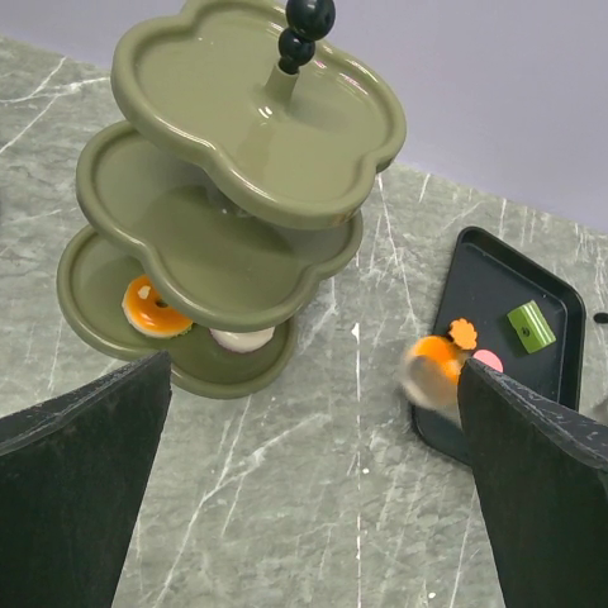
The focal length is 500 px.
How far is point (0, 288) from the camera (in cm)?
46.1
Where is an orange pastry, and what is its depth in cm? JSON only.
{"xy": [150, 316], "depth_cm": 47.3}
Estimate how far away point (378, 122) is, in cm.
37.4
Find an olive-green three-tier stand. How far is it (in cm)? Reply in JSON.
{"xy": [161, 176], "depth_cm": 41.4}
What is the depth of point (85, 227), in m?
0.505
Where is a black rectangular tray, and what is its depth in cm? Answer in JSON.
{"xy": [493, 279], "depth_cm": 73.5}
